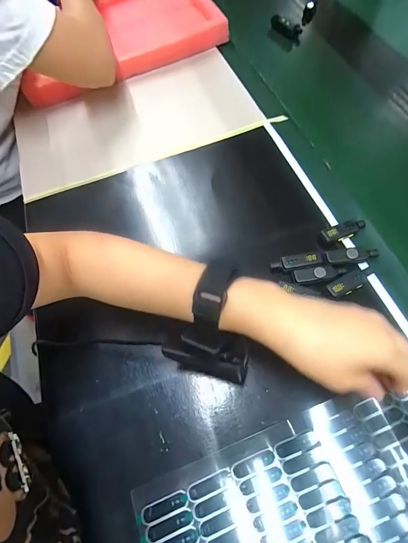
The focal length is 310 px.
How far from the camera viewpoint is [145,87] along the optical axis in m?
0.535

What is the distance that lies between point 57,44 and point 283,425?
49.9 centimetres

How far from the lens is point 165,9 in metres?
0.607

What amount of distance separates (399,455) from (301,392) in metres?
0.093

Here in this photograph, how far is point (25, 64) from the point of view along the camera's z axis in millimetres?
388

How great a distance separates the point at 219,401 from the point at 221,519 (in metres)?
0.091

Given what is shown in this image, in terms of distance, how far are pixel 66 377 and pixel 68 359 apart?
17 mm

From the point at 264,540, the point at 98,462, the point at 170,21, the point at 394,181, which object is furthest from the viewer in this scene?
the point at 394,181

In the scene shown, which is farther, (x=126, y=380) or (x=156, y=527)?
(x=126, y=380)

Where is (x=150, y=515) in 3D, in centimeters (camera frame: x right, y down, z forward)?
(-4.5, 20.5, 26.0)

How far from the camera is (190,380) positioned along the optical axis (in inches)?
12.01

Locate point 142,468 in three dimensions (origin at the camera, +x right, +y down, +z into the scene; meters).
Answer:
(-0.055, 0.175, 0.276)

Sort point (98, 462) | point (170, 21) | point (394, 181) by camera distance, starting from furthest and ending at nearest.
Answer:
point (394, 181)
point (170, 21)
point (98, 462)

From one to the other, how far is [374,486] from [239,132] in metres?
0.448

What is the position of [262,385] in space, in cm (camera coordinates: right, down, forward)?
(5.7, 11.1, 29.7)

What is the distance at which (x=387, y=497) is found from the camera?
9.83 inches

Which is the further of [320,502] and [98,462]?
[98,462]

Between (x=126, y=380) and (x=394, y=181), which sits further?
(x=394, y=181)

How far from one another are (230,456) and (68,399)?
6.45 inches

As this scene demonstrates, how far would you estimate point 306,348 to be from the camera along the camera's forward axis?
0.207m

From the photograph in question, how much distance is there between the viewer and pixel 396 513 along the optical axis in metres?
0.244

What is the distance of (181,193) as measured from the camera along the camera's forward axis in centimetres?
40.8

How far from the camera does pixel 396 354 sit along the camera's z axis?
198 millimetres
